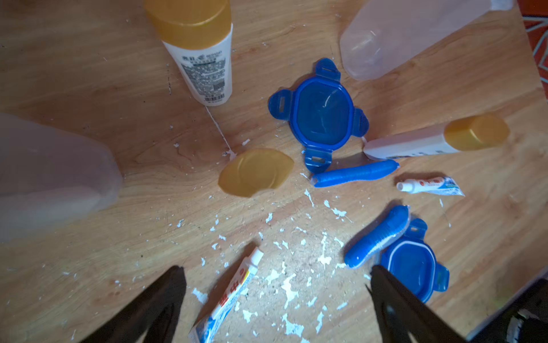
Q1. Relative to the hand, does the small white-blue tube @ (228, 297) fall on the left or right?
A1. left

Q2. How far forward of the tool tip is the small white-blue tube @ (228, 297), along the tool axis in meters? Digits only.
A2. 0.049

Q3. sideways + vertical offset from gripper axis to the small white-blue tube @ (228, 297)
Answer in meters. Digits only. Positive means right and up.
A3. (-0.047, -0.101)

